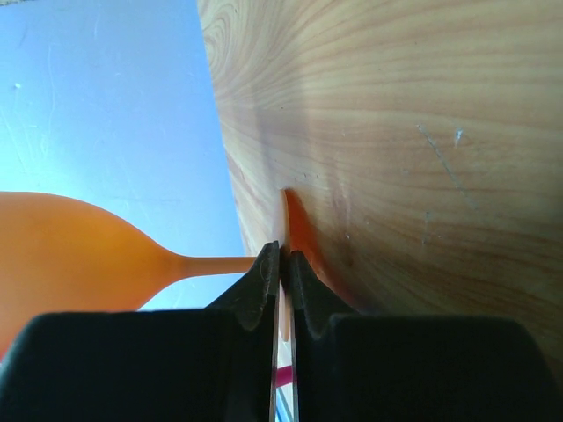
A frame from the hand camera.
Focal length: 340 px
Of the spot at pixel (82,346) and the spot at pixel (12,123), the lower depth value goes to the spot at pixel (82,346).
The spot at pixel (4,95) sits 38.3 centimeters from the camera.
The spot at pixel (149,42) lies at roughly 40.5 centimeters from the camera.
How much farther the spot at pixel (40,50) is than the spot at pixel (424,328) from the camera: 34.5 centimeters.
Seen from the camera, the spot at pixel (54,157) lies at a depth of 41.5 centimeters.
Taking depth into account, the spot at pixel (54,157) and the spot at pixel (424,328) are 49.0 centimeters apart.
